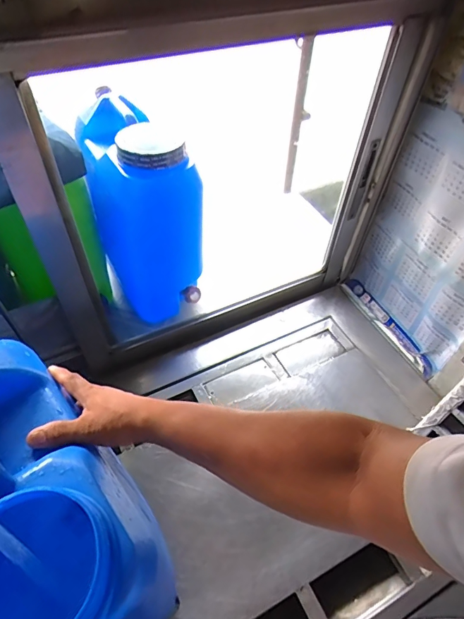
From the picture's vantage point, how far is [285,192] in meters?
1.296

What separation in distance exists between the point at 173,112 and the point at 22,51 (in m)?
1.085

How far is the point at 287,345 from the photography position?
92.5 centimetres

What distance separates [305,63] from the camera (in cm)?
105.8

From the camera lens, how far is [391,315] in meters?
0.945

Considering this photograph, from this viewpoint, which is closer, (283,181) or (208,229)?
(283,181)

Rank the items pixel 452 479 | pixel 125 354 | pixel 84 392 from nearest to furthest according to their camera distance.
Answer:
1. pixel 452 479
2. pixel 84 392
3. pixel 125 354

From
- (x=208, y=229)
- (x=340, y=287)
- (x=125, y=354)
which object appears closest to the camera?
(x=125, y=354)

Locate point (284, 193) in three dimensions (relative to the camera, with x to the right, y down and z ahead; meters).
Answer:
(0.168, -0.370, 1.302)

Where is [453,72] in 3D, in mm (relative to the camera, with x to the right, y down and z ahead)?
(366, -392, 675)

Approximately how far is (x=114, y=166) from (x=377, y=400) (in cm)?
68.1

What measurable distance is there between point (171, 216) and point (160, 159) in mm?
109

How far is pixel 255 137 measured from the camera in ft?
4.262

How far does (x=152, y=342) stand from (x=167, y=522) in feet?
1.171

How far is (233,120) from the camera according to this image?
4.377 ft

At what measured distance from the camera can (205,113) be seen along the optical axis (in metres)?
1.388

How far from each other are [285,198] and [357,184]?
500 mm

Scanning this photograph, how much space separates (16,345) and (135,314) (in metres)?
0.493

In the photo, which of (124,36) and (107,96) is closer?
(107,96)

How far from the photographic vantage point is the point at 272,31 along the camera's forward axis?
3.714 ft

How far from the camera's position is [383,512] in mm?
285

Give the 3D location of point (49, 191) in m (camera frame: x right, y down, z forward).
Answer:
(-0.238, -0.154, 0.532)

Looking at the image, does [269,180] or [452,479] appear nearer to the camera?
[452,479]
